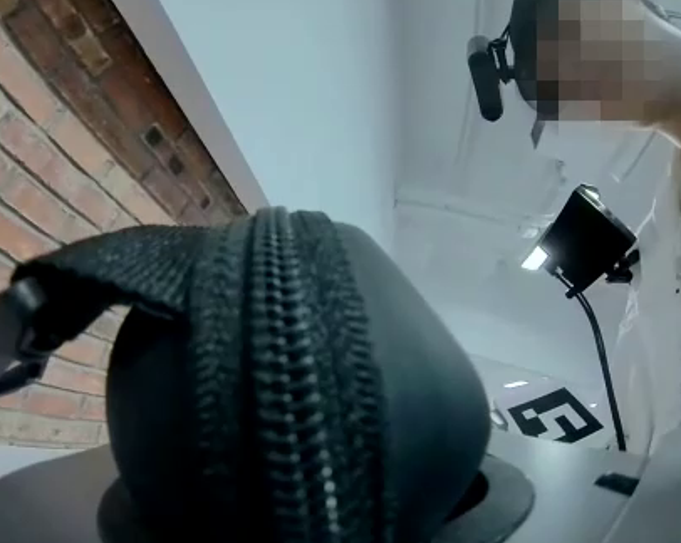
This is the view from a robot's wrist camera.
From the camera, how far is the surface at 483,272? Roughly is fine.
255 cm
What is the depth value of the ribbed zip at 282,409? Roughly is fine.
6 cm
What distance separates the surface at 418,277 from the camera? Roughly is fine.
300 cm
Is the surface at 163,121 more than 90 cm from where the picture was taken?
no
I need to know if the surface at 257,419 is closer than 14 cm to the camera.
yes
